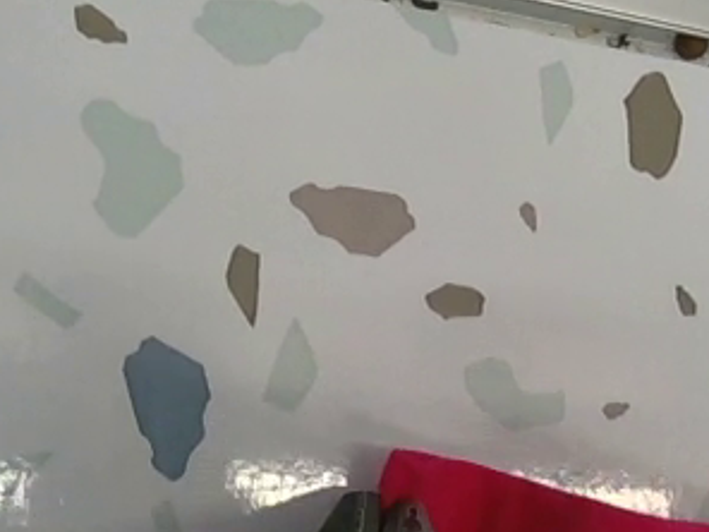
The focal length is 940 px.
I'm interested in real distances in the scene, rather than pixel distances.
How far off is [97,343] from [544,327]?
0.07 metres

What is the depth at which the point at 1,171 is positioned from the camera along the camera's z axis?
0.15m

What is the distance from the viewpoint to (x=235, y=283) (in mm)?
154

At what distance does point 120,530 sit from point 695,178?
121 millimetres

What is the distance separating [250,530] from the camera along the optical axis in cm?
14.7

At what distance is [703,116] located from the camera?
0.18 m

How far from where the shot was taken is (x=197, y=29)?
161 mm

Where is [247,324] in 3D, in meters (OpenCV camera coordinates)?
(-0.017, 0.010, 0.153)

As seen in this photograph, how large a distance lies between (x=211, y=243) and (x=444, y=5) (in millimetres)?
74

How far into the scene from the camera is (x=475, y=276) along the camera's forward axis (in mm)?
163

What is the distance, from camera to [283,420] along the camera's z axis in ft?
0.50

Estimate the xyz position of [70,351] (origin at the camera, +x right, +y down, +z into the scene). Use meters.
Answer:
(-0.043, 0.013, 0.147)

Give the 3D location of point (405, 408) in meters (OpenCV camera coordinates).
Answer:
(0.009, 0.024, 0.156)

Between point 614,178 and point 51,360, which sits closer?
point 51,360

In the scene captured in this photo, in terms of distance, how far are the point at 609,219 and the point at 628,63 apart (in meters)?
0.03

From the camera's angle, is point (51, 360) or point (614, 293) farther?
point (614, 293)

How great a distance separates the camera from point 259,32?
0.536ft

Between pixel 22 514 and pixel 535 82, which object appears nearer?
pixel 22 514

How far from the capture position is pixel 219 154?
158 millimetres

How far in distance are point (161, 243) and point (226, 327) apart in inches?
0.66

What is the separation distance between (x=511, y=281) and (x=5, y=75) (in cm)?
8.8
